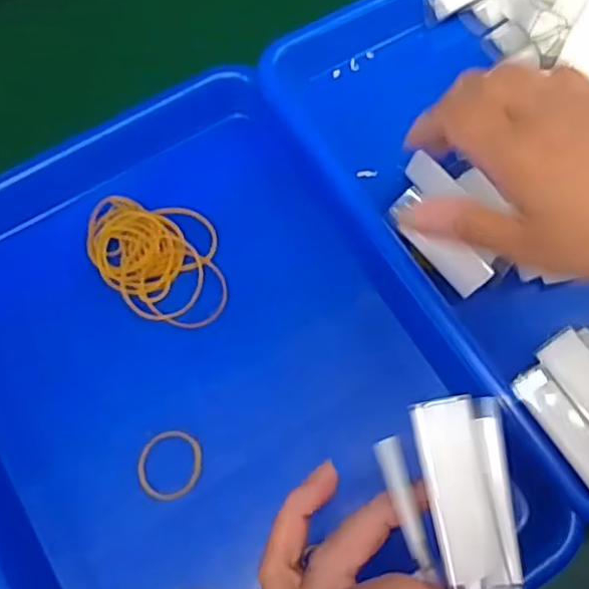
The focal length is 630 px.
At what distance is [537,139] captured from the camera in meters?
0.233

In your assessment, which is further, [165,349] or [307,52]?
[307,52]

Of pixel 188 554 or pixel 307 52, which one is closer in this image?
pixel 188 554

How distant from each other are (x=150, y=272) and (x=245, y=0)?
1.393 metres

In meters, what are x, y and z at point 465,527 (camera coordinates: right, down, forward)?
(0.056, 0.075, 0.195)

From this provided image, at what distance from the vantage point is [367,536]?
212 millimetres

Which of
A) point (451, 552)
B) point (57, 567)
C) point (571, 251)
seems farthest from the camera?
point (57, 567)

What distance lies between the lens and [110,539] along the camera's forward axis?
0.323m

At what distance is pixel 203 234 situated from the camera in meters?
0.373

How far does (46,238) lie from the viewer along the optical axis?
37.7 cm

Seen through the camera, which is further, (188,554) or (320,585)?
(188,554)

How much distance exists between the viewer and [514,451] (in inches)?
11.79

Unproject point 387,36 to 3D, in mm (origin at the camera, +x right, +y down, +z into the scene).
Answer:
(63, -169, 412)

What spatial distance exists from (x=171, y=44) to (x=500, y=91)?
52.20 inches

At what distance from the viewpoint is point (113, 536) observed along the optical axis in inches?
12.75

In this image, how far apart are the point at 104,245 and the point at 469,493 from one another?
0.844 ft

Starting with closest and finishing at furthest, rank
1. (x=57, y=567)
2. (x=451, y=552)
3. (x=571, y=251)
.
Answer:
(x=451, y=552) → (x=571, y=251) → (x=57, y=567)

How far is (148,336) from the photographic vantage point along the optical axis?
356mm

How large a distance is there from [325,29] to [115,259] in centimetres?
18.9

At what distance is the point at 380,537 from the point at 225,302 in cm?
18.3

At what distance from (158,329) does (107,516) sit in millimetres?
98

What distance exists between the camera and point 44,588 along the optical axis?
0.308 m

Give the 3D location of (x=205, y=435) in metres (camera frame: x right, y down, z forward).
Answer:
(-0.044, 0.074, 0.335)
